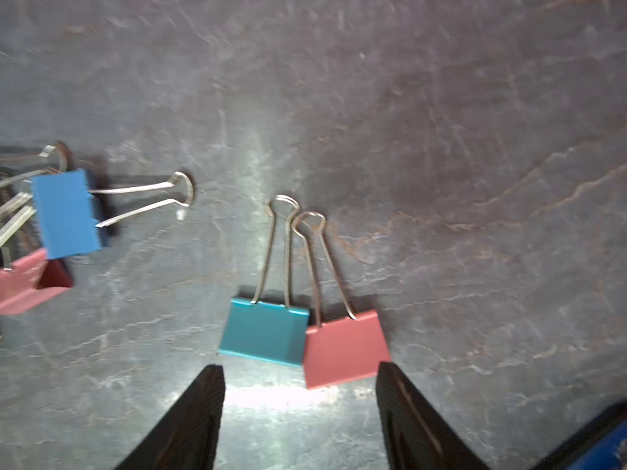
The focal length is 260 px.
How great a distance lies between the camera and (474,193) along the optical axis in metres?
0.16

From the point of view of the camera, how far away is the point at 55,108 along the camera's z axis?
0.18 metres

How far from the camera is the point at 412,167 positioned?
16.5cm

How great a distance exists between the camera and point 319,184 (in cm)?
16.9

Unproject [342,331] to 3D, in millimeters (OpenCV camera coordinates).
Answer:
(17, 56, 168)

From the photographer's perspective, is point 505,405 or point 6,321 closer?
point 505,405

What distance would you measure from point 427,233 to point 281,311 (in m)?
0.10

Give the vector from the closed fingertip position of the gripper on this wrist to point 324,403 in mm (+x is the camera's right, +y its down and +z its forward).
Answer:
(13, 55, 82)

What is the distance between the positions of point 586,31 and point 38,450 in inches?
17.95

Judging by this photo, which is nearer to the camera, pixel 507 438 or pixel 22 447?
pixel 507 438

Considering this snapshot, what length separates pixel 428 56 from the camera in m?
0.16

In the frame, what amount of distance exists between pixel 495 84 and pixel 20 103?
1.066 ft

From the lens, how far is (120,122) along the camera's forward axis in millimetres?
176

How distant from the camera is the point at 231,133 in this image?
171mm

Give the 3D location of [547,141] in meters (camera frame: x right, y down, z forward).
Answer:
(0.133, -0.050, 0.159)

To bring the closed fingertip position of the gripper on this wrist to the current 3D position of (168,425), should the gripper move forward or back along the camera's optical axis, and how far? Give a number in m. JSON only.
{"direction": "back", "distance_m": 0.031}

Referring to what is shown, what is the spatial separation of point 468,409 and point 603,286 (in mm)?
101

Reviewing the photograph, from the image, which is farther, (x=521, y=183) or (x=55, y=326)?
(x=55, y=326)

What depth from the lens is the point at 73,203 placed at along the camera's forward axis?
0.17 meters

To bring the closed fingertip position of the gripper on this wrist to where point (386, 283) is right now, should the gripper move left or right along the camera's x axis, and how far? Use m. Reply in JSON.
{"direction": "right", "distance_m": 0.051}

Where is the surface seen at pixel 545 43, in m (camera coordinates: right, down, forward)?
(0.130, -0.101, 0.156)

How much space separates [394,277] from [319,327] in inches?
2.18

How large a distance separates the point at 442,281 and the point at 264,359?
119 mm

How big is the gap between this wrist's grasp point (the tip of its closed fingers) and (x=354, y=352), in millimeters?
75

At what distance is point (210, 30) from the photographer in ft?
0.55
